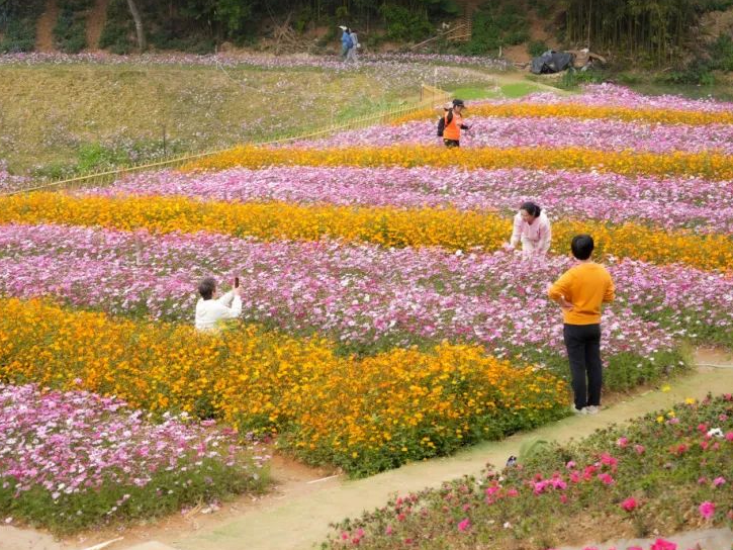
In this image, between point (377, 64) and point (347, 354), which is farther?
point (377, 64)

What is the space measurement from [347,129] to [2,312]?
15632mm

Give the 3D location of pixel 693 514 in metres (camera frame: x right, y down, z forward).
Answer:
(1.86, 1.37, 6.55)

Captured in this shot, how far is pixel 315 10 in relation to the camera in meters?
46.5

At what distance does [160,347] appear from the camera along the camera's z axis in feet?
38.9

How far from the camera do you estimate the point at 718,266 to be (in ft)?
48.6

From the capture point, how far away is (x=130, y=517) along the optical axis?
29.1ft

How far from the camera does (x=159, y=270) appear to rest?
15639 mm

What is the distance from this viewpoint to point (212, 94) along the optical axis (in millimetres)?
33503

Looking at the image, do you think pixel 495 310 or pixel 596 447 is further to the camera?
pixel 495 310

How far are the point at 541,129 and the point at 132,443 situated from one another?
17.2 metres

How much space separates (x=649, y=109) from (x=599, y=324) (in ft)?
58.7

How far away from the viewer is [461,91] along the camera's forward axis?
3211cm

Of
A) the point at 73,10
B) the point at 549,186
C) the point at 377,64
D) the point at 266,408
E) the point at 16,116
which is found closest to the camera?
the point at 266,408

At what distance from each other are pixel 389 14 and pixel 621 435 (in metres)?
38.5

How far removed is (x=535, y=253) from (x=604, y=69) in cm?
2606

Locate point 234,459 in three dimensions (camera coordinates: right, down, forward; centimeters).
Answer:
(-112, 156, 952)

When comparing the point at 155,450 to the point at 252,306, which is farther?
the point at 252,306

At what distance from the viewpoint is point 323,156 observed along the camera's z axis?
2391cm

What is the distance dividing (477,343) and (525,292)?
2.11 meters

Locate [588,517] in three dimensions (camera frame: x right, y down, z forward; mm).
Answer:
(1362, 1484, 7007)

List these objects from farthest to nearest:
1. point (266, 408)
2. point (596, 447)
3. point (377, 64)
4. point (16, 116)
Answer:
point (377, 64), point (16, 116), point (266, 408), point (596, 447)

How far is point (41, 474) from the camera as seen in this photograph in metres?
9.17
